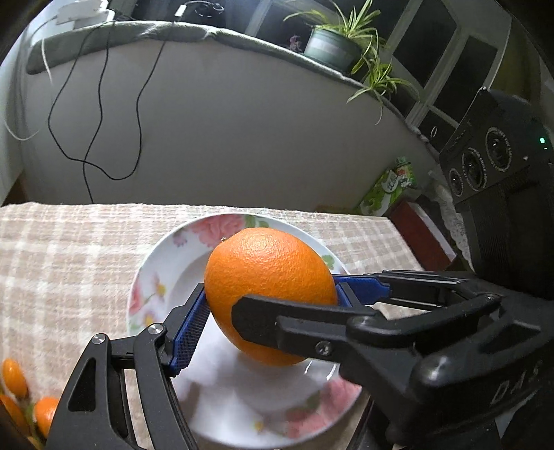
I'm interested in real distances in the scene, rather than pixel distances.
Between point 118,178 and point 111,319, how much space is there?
0.429 metres

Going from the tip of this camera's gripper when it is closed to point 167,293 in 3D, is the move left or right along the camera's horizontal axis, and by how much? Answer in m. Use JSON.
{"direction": "left", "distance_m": 0.069}

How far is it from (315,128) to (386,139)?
0.300 metres

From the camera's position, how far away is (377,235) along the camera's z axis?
0.319 meters

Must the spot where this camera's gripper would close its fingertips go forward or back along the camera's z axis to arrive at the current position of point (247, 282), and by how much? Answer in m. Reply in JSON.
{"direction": "back", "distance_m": 0.046}

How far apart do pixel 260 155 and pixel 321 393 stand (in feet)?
1.688

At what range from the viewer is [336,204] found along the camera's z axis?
80.4 cm

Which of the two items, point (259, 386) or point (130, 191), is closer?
point (259, 386)

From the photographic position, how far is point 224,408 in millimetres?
88

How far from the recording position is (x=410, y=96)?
1.316m

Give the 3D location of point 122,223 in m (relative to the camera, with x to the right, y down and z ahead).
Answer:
(-0.141, -0.006, 0.164)

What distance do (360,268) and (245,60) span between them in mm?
422

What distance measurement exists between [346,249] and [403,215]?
62.0 cm

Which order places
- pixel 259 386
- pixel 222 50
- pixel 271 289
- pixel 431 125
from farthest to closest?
pixel 431 125 → pixel 222 50 → pixel 259 386 → pixel 271 289

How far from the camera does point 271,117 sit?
0.444m

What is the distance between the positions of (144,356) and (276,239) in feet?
0.249

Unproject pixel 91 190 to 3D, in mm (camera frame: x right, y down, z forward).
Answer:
(-454, -97, 381)

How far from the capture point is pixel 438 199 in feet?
2.960

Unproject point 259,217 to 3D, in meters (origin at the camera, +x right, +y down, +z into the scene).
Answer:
(-0.012, -0.010, 0.188)

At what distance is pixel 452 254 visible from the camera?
2.092 ft

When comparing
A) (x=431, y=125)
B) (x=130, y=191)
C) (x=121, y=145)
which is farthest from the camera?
(x=431, y=125)

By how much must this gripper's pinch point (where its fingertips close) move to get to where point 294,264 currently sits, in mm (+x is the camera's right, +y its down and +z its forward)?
(9, -20, -39)

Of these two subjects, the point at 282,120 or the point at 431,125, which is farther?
the point at 431,125

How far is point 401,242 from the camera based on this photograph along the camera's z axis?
1.117ft

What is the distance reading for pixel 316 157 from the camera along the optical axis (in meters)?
0.586

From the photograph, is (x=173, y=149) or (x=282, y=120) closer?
(x=173, y=149)

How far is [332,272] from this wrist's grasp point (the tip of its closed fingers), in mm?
77
